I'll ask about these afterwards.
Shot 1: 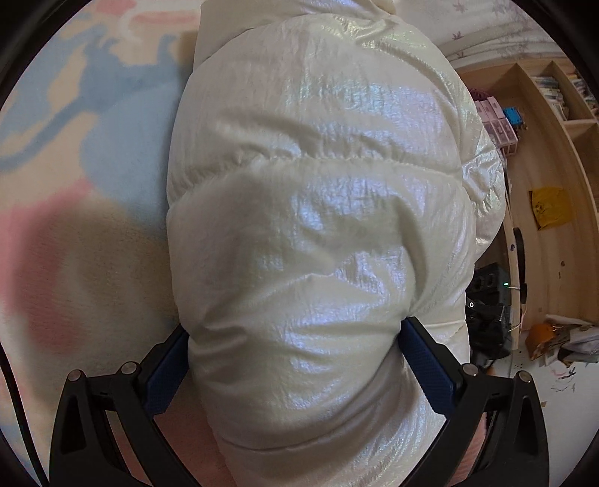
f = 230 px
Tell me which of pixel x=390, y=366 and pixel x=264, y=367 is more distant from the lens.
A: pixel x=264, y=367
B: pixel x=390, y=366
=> B
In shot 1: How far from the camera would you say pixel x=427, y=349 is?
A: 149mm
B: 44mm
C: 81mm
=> C
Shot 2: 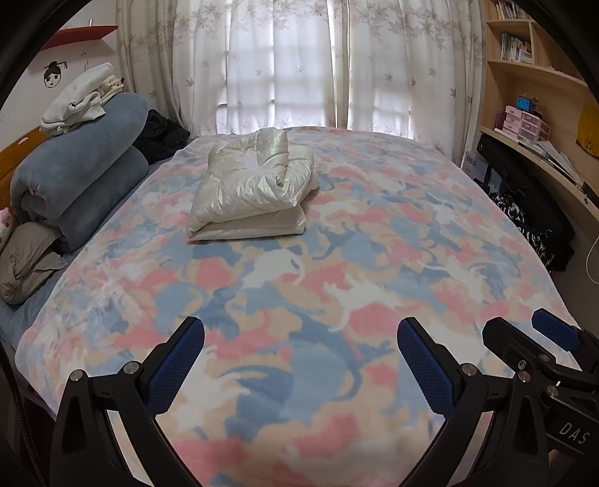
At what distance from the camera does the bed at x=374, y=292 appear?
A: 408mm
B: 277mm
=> A
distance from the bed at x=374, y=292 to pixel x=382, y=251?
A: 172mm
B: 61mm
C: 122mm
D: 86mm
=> C
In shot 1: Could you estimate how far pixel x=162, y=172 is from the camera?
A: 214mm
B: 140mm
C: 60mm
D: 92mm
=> D
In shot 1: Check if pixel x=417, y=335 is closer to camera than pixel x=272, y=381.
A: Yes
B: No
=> B
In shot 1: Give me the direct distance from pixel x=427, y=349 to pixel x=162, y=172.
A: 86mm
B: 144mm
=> B
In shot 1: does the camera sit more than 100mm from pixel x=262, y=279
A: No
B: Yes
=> A
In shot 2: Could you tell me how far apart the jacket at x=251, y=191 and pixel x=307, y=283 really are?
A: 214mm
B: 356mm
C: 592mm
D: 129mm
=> A
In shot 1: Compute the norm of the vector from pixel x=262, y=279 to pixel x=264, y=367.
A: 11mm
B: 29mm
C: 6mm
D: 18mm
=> B
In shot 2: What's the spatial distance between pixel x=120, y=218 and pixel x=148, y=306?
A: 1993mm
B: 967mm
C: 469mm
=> C
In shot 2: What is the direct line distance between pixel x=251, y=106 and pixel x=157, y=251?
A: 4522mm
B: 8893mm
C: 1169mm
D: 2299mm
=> C
